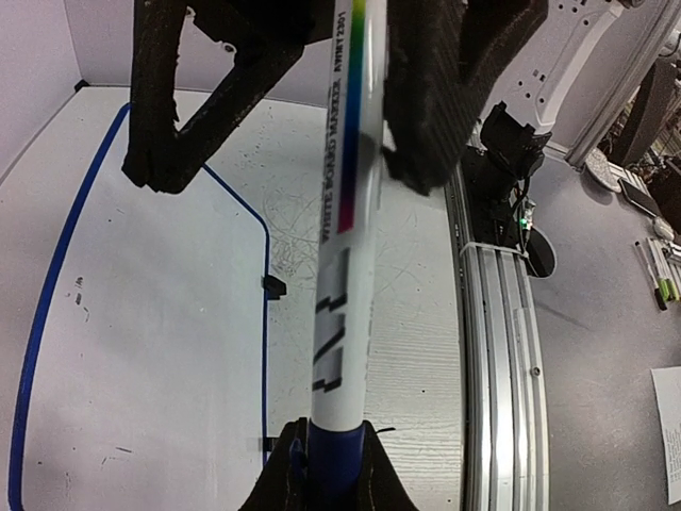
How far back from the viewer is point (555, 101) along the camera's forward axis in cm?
33.8

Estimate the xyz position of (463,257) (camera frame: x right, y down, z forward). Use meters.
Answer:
(0.173, 0.011, 0.454)

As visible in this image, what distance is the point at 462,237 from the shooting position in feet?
1.545

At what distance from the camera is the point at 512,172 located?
431mm

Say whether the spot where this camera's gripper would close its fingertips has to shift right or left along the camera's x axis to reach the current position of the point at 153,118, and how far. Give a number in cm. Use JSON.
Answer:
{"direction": "left", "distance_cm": 4.0}

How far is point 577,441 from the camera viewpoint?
32.0 cm

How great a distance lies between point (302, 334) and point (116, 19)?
0.637 m

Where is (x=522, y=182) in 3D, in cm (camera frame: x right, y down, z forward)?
(29.3, -10.1, 49.6)

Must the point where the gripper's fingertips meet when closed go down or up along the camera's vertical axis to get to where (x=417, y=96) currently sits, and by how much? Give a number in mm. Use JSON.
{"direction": "up", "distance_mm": 70}

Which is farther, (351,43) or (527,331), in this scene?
(527,331)

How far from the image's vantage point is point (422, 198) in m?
0.506

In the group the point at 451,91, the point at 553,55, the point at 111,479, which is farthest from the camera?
the point at 553,55

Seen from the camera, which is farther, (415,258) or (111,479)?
(415,258)

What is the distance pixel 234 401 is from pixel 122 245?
147 millimetres

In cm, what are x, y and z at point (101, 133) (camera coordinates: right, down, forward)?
(-37.9, -19.0, 49.5)

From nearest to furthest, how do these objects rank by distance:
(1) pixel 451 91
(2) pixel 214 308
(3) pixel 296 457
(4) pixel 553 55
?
1. (1) pixel 451 91
2. (3) pixel 296 457
3. (2) pixel 214 308
4. (4) pixel 553 55

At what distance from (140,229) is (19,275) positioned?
0.290 m

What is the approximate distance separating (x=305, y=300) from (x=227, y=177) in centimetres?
20.9

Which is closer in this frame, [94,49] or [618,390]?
[618,390]

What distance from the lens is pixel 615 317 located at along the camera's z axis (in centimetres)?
42.9

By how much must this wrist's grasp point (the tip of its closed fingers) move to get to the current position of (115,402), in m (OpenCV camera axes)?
(-0.121, 0.034, 0.072)

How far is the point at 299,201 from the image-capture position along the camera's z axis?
46.7 centimetres

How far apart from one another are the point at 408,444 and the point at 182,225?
0.948 ft

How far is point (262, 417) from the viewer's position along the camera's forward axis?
291 millimetres

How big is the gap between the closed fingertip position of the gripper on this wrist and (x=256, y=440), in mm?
217

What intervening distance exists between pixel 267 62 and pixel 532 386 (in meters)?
0.414

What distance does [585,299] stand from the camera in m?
0.439
